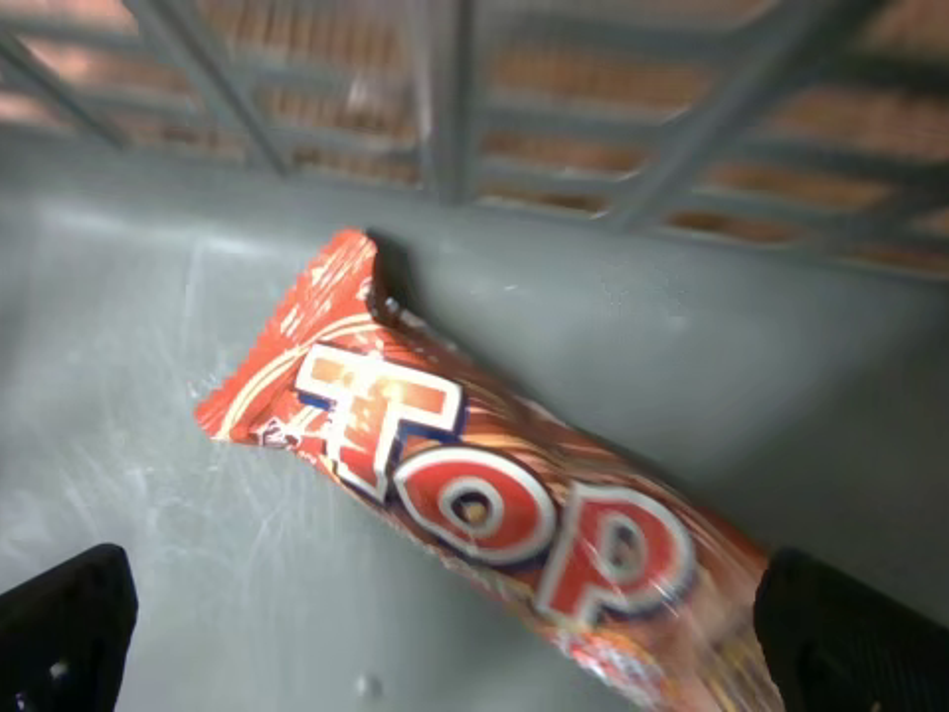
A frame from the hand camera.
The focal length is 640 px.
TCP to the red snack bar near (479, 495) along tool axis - 3 cm
